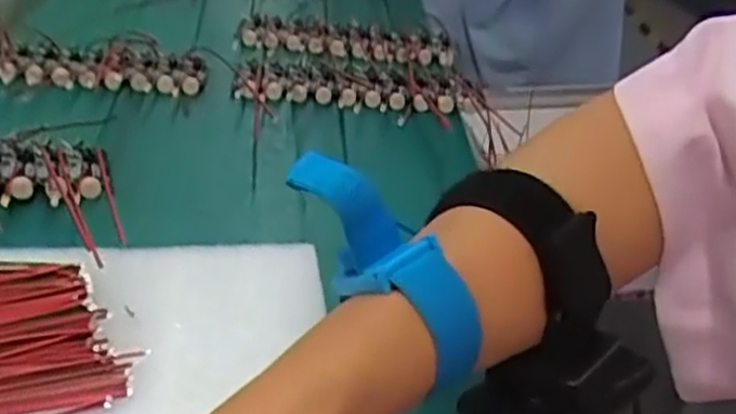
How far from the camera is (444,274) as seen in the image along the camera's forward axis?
221mm

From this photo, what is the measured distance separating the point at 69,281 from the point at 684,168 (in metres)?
0.230

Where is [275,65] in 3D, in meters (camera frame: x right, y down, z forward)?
(-0.063, -0.096, 0.524)

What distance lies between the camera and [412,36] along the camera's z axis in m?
0.592

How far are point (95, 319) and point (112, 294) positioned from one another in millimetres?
23

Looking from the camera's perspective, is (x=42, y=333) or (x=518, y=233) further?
(x=42, y=333)

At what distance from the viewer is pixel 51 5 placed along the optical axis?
1.882ft

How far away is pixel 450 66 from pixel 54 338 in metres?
0.361

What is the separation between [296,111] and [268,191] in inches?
3.56

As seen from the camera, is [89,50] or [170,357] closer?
[170,357]

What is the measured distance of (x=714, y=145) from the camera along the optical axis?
0.822 ft

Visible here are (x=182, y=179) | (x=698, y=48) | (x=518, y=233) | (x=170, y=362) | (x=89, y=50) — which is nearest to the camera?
(x=518, y=233)

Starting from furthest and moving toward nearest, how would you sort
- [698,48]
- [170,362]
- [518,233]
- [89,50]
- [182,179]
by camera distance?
1. [89,50]
2. [182,179]
3. [170,362]
4. [698,48]
5. [518,233]

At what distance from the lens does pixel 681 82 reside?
25.6 cm

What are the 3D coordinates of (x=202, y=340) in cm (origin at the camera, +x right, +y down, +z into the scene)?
(-6.5, 5.3, 30.6)

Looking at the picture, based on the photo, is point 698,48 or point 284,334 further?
point 284,334

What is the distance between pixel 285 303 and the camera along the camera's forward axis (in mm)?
324

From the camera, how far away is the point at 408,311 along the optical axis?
0.698 ft

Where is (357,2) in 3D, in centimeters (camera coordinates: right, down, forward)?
(-0.9, -16.9, 64.1)

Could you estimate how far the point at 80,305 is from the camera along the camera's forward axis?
0.292 metres

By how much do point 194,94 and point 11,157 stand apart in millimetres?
126

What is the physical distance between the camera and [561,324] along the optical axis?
24.3 centimetres

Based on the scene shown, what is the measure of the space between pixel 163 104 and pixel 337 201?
0.948 feet
